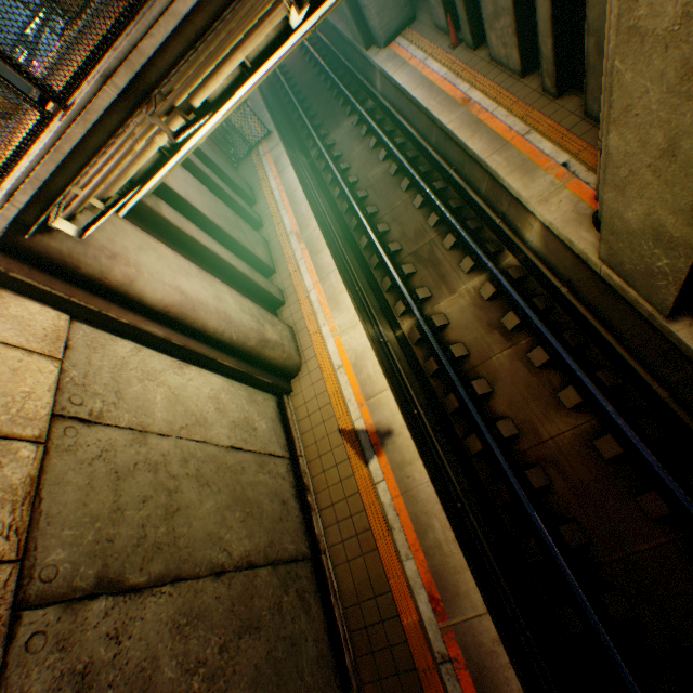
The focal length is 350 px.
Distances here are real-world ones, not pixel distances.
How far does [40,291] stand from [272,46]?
4.91 metres

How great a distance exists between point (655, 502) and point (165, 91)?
9291 mm

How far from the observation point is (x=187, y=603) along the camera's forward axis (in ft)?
14.3

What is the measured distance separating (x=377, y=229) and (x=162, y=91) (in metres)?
7.36

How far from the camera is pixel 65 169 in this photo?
4141mm

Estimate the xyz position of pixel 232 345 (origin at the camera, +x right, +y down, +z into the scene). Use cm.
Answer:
(-240, -1, 729)

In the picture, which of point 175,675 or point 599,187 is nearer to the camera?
point 175,675

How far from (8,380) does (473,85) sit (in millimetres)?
11941

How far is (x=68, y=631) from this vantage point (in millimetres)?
3344

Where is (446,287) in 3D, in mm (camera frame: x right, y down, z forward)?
(2622, -1545, 9070)

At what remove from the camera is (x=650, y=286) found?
5.24 metres

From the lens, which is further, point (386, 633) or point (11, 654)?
point (386, 633)

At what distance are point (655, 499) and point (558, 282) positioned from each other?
4.27 m

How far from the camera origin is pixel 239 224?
10.6m

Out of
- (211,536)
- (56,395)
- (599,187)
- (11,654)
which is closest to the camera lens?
(11,654)

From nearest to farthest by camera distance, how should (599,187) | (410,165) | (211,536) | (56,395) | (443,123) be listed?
1. (56,395)
2. (211,536)
3. (599,187)
4. (443,123)
5. (410,165)

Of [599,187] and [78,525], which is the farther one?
[599,187]

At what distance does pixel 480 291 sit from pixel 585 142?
142 inches

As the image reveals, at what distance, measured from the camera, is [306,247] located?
1074cm

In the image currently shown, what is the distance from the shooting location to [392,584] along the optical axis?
19.7 ft

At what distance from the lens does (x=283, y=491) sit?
6.97m

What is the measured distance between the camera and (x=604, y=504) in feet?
19.4

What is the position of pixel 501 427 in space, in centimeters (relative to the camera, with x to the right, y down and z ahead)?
(315, 164, 704)
